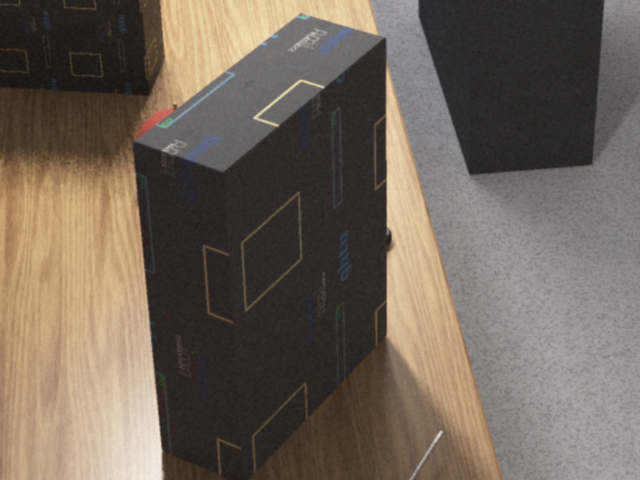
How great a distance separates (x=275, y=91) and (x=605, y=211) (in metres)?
1.854

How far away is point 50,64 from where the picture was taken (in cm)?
142.9

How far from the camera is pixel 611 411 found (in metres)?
2.449

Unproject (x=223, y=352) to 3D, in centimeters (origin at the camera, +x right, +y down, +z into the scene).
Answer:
(-5.3, 6.1, 102.8)

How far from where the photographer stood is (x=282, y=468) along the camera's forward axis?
1.092 m

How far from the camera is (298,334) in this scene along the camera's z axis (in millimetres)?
1082

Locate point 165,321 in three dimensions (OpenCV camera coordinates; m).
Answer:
(-0.085, 0.045, 1.042)

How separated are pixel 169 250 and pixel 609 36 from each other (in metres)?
2.333

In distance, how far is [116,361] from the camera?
1175 millimetres

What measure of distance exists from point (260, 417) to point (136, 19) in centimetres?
42.8

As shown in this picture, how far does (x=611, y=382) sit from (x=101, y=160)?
1.282 meters

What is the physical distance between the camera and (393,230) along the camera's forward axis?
50.50 inches

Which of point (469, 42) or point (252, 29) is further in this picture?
point (469, 42)

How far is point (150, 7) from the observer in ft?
4.643

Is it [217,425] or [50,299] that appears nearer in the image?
[217,425]

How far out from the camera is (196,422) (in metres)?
1.074
